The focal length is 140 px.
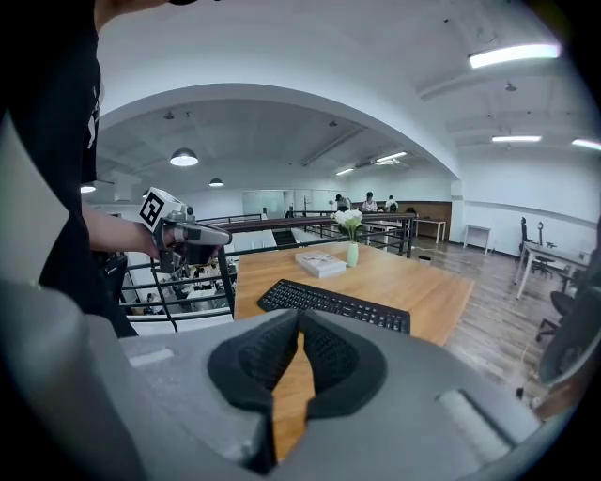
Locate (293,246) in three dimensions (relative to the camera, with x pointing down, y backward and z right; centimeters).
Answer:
(6.2, -127.3, -7.5)

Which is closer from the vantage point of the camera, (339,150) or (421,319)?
(421,319)

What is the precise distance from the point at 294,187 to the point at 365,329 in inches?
255.81

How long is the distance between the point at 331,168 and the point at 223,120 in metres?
5.191

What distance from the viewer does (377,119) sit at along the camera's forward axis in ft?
4.193

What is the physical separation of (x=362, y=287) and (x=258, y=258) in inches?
25.35

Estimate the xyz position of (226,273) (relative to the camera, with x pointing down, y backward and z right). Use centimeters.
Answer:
(27.3, -104.1, -60.1)

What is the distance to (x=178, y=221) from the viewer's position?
9.15 inches

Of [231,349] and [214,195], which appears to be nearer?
[231,349]

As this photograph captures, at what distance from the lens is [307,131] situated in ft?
11.637

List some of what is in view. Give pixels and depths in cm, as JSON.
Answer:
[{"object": "keyboard", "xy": [335, 304], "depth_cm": 38.4}]

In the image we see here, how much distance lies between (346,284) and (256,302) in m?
0.360

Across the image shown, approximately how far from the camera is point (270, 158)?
529.4cm

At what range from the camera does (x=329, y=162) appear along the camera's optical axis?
590.9 cm

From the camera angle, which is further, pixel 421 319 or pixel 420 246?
pixel 420 246

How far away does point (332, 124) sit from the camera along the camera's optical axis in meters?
2.446

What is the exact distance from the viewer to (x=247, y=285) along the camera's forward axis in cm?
57.2

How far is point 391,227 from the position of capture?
8.486 feet
